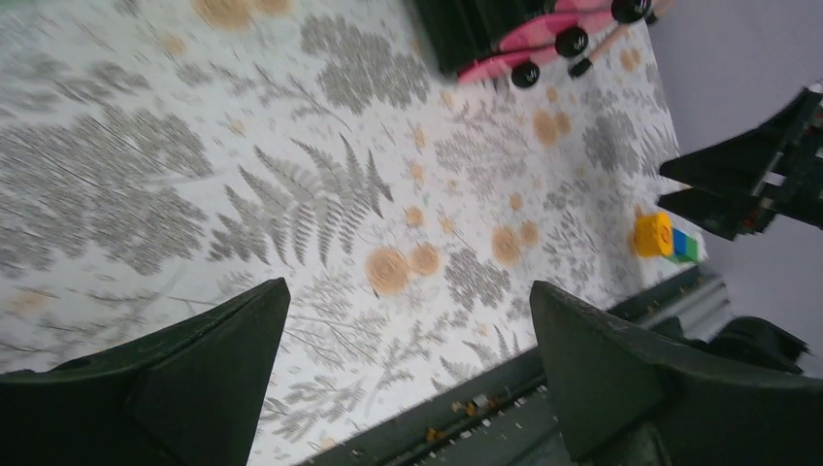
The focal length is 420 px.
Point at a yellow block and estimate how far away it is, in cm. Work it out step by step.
Pixel: (652, 225)
Edges: (654, 215), (654, 256)
Size in the image = 256 − 215 = 41 px
Actual size ≈ 5.8 cm
Depth = focal length × actual size / size in the image = 420 × 5.8 / 41 = 59.4 cm
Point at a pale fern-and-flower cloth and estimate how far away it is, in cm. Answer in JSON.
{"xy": [244, 146], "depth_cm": 29.9}
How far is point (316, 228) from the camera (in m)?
0.321
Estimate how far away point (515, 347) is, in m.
0.420
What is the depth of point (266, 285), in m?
0.134
